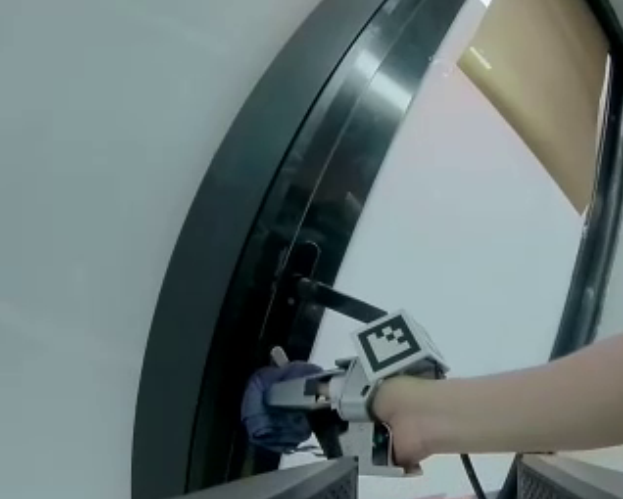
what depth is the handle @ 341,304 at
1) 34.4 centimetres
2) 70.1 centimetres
1

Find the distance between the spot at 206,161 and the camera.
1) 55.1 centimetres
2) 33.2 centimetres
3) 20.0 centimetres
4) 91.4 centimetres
2

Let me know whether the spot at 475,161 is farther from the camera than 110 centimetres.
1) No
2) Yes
1

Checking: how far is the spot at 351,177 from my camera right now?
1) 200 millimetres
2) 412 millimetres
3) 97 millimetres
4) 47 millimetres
2

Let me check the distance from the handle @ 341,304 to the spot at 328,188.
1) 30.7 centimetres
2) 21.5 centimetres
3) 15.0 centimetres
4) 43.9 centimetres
3

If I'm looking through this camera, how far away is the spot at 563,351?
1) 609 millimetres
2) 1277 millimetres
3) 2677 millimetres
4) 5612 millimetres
1

